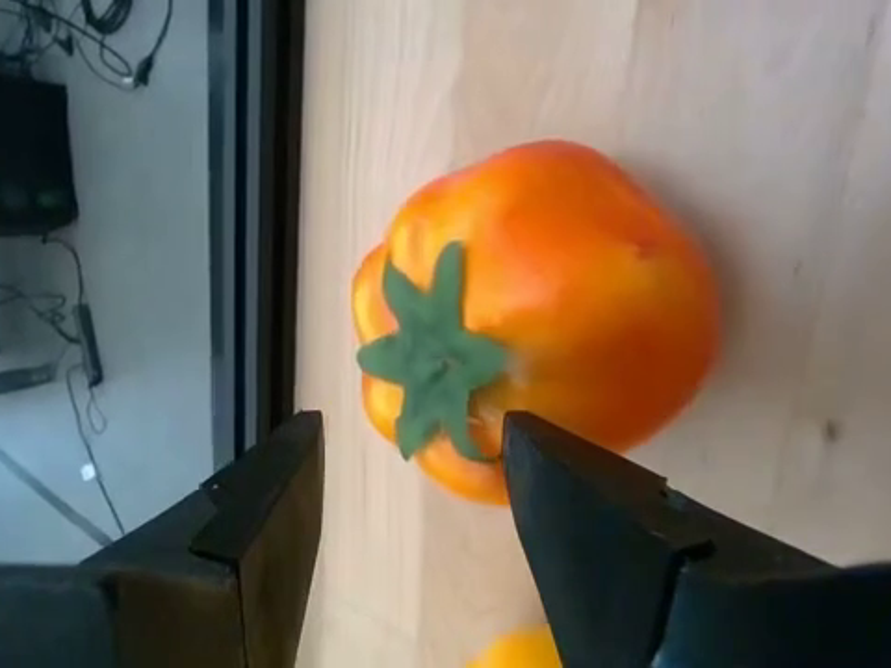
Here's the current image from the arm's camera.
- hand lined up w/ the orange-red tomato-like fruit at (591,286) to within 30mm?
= No.
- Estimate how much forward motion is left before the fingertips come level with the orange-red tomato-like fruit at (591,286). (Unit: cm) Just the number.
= 1.3
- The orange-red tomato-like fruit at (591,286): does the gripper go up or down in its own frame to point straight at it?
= up
